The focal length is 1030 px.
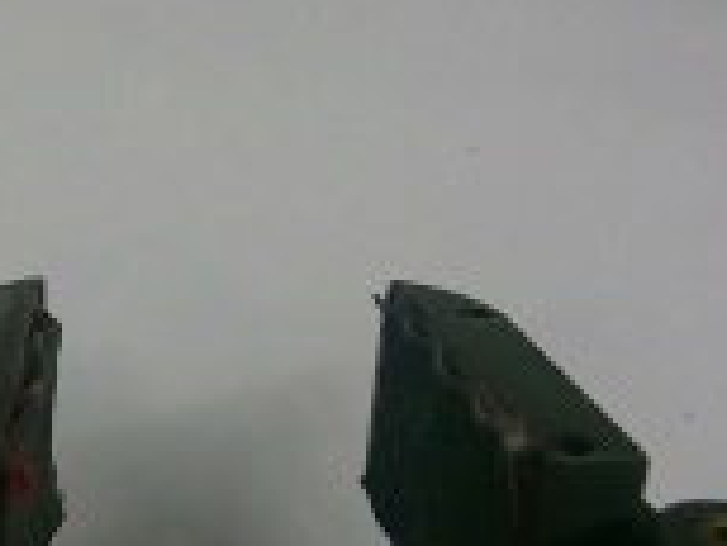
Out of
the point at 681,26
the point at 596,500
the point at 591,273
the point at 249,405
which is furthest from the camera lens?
the point at 681,26

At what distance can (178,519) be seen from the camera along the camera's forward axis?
12.2 cm

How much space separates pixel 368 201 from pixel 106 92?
0.046 metres

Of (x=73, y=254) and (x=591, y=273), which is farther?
(x=591, y=273)

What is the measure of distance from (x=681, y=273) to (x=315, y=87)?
0.214 feet

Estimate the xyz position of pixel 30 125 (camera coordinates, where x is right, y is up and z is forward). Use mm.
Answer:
(-53, 24, 158)

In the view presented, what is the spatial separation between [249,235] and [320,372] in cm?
2.6

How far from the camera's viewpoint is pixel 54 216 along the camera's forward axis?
0.147m

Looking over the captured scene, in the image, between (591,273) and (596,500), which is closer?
(596,500)

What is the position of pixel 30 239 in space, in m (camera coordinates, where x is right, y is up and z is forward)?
(-0.048, 0.005, 0.143)

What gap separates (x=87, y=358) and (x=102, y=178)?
3.4 cm

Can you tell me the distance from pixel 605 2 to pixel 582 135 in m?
0.043

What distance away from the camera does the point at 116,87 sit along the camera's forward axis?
16.9 cm

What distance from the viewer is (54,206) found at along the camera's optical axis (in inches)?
5.85

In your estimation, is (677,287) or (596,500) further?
(677,287)

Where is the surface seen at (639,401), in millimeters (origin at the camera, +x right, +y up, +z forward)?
(37, -18, 154)

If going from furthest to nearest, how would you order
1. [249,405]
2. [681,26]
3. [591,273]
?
[681,26], [591,273], [249,405]

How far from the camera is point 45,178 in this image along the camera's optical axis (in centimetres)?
15.2

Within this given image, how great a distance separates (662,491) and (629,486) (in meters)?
0.072

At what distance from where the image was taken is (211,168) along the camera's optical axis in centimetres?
16.2

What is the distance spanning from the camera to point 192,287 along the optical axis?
0.479 feet

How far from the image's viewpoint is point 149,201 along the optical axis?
15.4cm

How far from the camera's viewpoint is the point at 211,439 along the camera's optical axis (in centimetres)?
13.0
